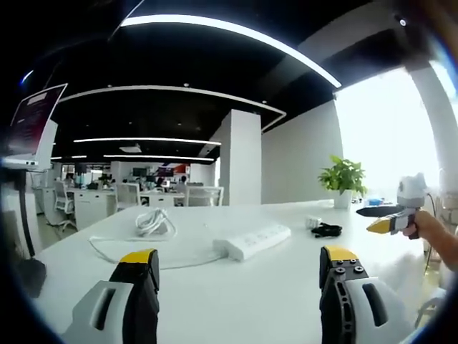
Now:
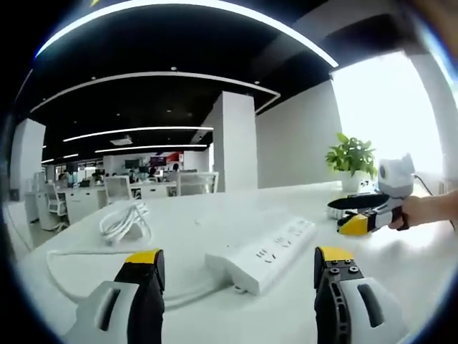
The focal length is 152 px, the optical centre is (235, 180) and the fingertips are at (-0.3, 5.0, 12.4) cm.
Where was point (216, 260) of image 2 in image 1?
[220, 241]
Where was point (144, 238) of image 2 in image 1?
[169, 232]
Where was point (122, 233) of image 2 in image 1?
[154, 228]
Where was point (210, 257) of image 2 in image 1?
[217, 241]
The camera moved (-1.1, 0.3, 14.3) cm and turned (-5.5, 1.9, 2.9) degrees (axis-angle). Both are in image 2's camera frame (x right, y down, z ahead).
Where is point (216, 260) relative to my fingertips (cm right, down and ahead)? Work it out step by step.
In image 1: (220, 241)
Lens distortion: small
Corrected for the turn = (220, 241) rotated by (5.5, -1.9, -2.9) degrees = (218, 226)
Shift in y = 226 - 260 = -34 px
Pixels from centre = 226 - 180 = 46 px
Depth = (focal length * move down - pixels from centre * move ahead) / shift = (152 * 0.3 - 46 * 14.3) / (-34) = (45.6 - 657.8) / (-34) = -612.2 / (-34) = 18.0 cm
Right of the camera ≈ -2.6 cm
Down from the camera ≈ 10.5 cm
From the fingertips = (right, down, depth) - fingertips = (-2.6, 10.5, 18.0) - (-0.3, 5.0, 12.4) = (-2.3, 5.5, 5.6) cm
Between the fingers? no
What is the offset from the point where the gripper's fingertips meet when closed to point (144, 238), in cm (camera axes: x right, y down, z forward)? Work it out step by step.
In image 1: (169, 232)
Lens distortion: too large to triangulate
Depth by eye ≈ 25.6 cm
Right of the camera ≈ -19.0 cm
Down from the camera ≈ 11.9 cm
From the fingertips = (right, down, depth) - fingertips = (-19.0, 11.9, 25.6) - (-0.3, 5.0, 12.4) = (-18.7, 6.9, 13.2) cm
Between the fingers? no
